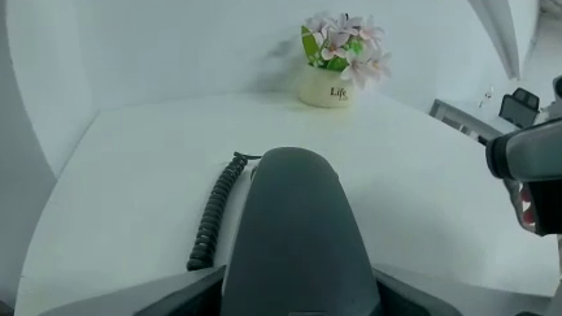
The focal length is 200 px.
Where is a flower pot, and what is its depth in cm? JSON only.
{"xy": [321, 87], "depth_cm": 36.6}
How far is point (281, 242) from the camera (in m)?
0.084
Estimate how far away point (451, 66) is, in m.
0.801
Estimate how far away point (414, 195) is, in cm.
20.9
